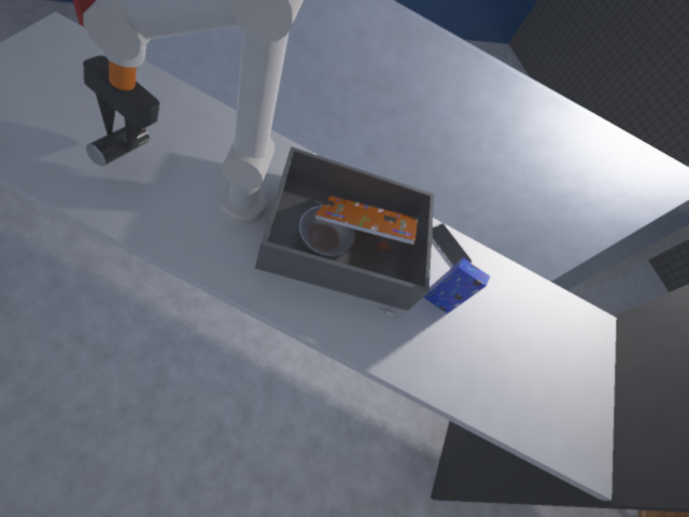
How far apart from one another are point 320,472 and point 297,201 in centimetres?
116.2

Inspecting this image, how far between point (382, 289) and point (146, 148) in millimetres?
702

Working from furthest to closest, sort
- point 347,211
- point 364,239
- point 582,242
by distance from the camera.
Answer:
point 582,242, point 364,239, point 347,211

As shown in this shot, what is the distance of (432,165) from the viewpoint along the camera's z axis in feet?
5.043

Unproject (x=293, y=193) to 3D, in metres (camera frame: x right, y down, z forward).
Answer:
(-0.139, -0.178, 1.134)

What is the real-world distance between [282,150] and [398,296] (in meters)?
0.544

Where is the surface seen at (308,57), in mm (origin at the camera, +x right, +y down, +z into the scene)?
(-121, -673, 1393)

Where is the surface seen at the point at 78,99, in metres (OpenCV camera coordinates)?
(-0.691, -0.412, 1.078)

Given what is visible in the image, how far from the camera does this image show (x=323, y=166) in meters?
1.083

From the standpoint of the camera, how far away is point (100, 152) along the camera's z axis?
2.942 ft

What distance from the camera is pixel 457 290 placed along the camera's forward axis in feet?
3.313

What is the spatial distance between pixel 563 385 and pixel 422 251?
1.711ft

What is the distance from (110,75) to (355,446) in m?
1.586

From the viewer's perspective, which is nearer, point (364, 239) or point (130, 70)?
point (130, 70)

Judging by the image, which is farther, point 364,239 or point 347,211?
point 364,239

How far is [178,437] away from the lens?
1596mm

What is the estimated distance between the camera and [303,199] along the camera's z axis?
44.60 inches

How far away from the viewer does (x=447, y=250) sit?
3.907 ft

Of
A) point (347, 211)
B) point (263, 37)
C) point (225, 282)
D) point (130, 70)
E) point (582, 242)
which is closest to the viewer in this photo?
point (263, 37)

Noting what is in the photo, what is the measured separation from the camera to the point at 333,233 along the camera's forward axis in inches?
43.49

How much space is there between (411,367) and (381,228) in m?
0.340

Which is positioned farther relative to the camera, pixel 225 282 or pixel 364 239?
pixel 364 239

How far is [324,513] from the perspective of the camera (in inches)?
63.77
